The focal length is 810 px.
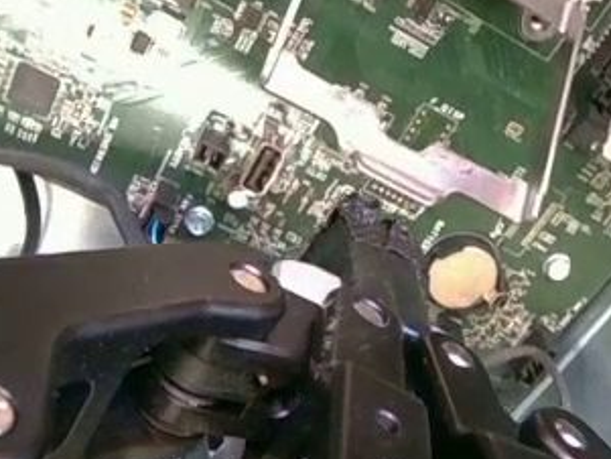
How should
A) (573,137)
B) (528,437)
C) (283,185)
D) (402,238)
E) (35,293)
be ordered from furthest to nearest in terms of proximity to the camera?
(283,185), (573,137), (402,238), (528,437), (35,293)

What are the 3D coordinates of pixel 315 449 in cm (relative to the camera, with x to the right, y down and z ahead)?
(0.1, 2.4, 8.6)

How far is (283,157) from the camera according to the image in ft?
0.70

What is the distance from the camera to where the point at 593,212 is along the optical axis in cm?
22.0

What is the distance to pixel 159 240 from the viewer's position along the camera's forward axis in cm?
22.0

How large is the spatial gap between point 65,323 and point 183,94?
12.7cm

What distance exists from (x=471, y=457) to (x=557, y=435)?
23mm

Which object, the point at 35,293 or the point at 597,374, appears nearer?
the point at 35,293

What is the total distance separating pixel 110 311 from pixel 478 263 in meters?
0.15

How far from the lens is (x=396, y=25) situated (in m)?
0.20

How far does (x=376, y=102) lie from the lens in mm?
206

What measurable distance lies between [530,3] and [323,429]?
0.450 ft

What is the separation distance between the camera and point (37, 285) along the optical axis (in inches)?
3.49

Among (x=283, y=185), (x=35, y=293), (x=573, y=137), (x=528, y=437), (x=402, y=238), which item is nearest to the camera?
(x=35, y=293)

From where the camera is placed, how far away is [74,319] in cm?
8.6

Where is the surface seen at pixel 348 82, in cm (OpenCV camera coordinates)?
(1.1, -3.6, 20.3)

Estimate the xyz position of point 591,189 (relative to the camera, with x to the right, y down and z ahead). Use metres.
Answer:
(0.077, -0.010, 0.217)

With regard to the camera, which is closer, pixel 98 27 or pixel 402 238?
pixel 402 238

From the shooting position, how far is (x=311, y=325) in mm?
123

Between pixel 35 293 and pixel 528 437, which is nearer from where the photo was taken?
pixel 35 293

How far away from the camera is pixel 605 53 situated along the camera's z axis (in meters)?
0.20

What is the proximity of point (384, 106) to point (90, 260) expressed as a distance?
122 millimetres
